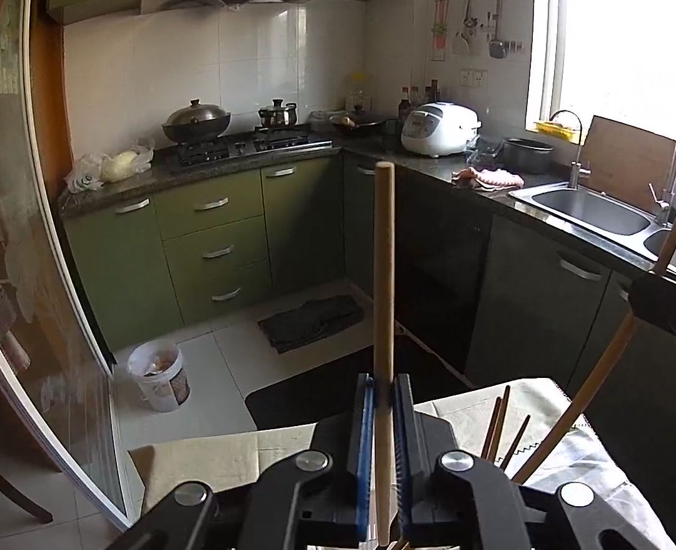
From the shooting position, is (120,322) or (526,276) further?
(120,322)

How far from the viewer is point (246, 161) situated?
151.7 cm

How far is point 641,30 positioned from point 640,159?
544 mm

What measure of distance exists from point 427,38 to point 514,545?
2122 mm

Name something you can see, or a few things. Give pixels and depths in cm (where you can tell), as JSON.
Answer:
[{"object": "pale patterned cloth", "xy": [209, 462], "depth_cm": 43.1}, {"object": "double sink", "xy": [628, 221], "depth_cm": 94.5}, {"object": "stove", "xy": [247, 142], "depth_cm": 169.7}, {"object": "wooden chopstick", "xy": [383, 283]}]

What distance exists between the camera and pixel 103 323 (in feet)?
4.87

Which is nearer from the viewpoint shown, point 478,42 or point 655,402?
point 655,402

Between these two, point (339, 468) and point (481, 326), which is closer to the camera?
point (339, 468)

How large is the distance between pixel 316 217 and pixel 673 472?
1.71 metres

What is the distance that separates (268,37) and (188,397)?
180.7 cm

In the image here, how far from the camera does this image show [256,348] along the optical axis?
170.9 centimetres

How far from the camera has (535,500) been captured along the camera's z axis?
2.52 inches

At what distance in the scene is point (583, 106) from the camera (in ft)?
4.02

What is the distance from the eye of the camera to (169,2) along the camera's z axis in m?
1.35

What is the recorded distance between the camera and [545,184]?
1170 millimetres

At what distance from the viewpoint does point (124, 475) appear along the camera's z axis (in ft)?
3.51

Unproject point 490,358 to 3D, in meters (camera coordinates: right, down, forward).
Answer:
(0.513, 0.281, 1.210)

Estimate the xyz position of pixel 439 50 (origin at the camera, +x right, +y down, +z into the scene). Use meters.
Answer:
(0.476, -1.138, 1.653)
